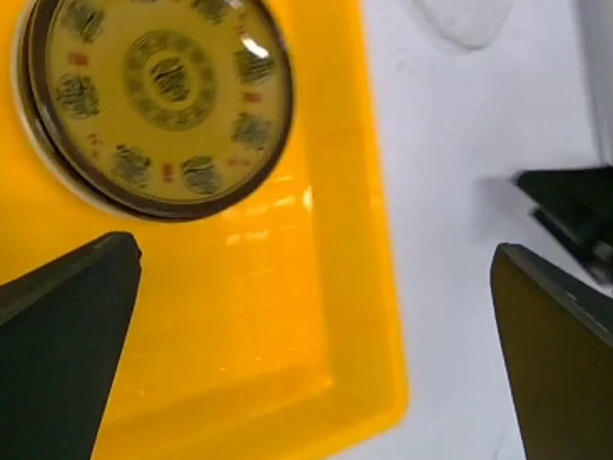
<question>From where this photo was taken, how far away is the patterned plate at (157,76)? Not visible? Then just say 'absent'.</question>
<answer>34.6cm</answer>
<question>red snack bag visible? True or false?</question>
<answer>false</answer>
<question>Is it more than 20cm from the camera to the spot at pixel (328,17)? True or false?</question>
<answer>true</answer>
